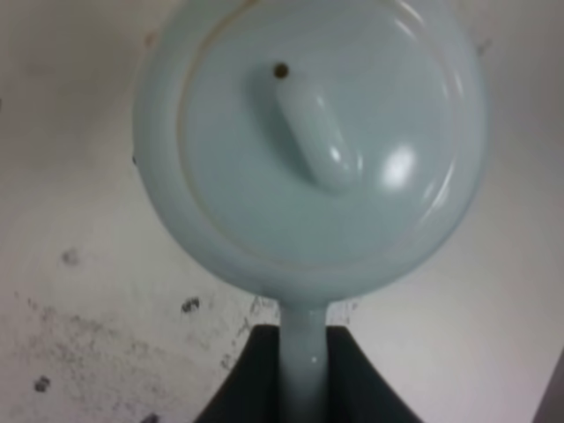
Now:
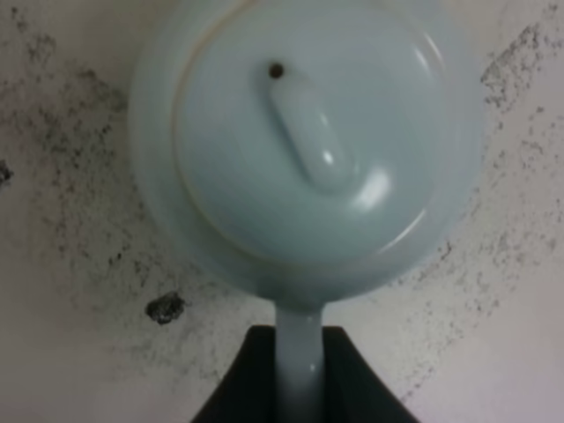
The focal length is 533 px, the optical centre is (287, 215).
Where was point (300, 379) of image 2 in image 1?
moved
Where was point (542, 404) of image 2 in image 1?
hidden
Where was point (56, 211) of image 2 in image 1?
[80, 395]
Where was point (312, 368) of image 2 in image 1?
moved
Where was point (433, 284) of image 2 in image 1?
hidden
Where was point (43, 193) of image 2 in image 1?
[71, 388]
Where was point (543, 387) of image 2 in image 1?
hidden
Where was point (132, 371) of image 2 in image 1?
out of view
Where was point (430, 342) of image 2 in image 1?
hidden
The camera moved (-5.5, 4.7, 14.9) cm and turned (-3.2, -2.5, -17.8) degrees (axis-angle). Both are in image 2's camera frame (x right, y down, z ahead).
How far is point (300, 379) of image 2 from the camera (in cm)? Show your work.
In image 1: it moved, so can't triangulate
Depth: about 9.8 cm
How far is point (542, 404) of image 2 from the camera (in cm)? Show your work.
In image 1: hidden, so can't triangulate
Depth: about 18.5 cm
